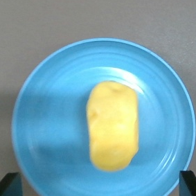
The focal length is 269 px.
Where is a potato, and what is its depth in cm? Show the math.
Location: (113, 134)
Endpoints: (112, 82), (112, 171)
Apparent span = 171 - 82 = 89 px
Physical span: about 8.9 cm
Distance from the camera = focal length * physical span / apparent span = 269 * 8.9 / 89 = 26.9 cm
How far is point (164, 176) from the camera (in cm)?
29.6
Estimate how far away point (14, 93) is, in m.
0.31
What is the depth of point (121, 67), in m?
0.30
